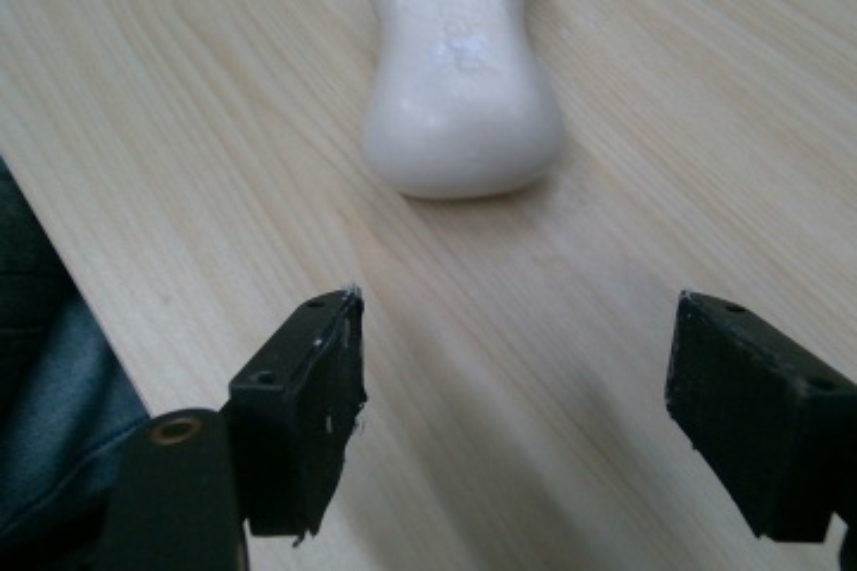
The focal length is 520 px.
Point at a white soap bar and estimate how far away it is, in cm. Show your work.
Location: (465, 132)
Endpoints: (372, 98), (553, 98)
Size in pixels = 553 − 372 = 181 px
Actual size ≈ 4.5 cm
Distance from the camera = focal length × actual size ÷ size in pixels = 520 × 4.5 ÷ 181 = 12.9 cm
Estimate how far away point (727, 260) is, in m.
0.14
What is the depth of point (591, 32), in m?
0.17
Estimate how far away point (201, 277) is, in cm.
13.9
